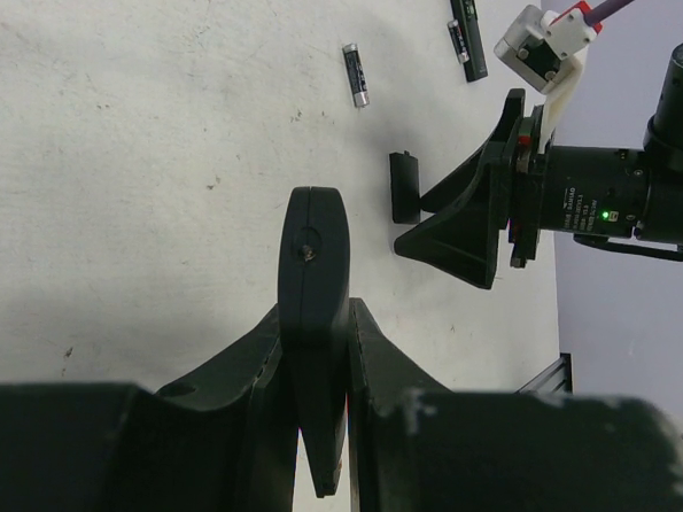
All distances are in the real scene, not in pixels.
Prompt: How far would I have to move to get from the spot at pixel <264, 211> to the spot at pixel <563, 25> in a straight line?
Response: Roughly 18.3 centimeters

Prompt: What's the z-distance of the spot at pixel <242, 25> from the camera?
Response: Roughly 24.6 centimeters

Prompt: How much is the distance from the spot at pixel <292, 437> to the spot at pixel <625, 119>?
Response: Roughly 82.0 centimeters

